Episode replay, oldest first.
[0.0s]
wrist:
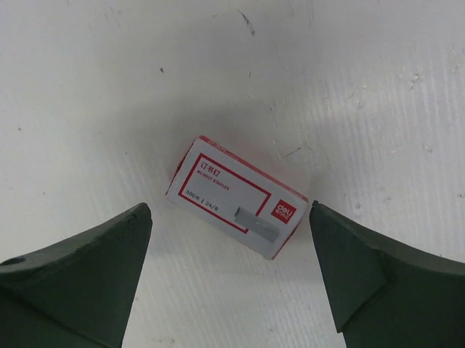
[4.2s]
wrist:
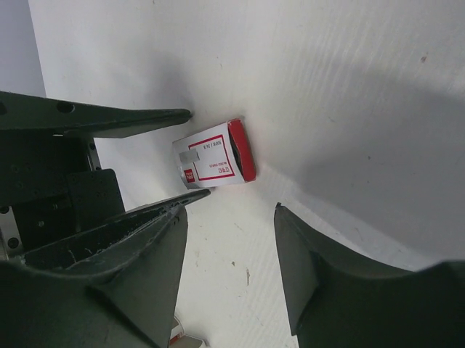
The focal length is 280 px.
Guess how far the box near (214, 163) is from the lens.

18.5 cm.

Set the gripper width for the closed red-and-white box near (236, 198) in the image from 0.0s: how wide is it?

3.9 cm.

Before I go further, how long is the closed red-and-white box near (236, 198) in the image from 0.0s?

7.1 cm.

